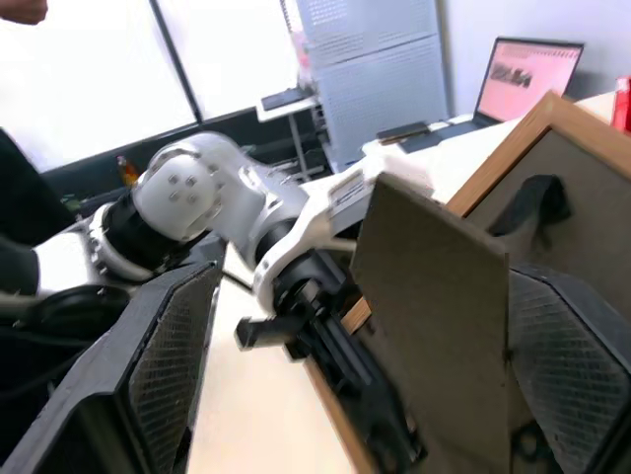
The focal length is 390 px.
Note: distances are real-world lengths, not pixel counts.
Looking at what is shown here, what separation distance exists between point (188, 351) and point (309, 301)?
117mm

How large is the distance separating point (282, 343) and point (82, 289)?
0.503 ft

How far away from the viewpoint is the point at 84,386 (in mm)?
57

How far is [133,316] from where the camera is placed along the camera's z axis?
70 millimetres

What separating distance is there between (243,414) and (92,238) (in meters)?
0.191

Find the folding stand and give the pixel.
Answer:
[434,325]

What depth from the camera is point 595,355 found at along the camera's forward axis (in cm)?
6.3

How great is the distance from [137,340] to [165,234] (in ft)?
0.690

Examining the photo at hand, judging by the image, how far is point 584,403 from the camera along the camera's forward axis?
2.58 inches

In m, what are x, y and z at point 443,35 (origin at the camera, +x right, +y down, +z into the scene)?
(0.375, -0.568, 1.087)

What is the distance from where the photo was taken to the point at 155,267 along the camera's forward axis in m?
0.281

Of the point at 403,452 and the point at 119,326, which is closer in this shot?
the point at 119,326

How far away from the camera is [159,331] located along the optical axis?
0.221 ft

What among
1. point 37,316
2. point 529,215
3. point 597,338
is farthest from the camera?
point 37,316

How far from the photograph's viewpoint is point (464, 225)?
7.6 centimetres

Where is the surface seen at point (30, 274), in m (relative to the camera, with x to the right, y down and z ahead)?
(-0.185, 0.025, 0.254)

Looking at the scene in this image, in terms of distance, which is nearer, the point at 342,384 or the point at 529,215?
the point at 529,215

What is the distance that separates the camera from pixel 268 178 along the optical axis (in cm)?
26.5
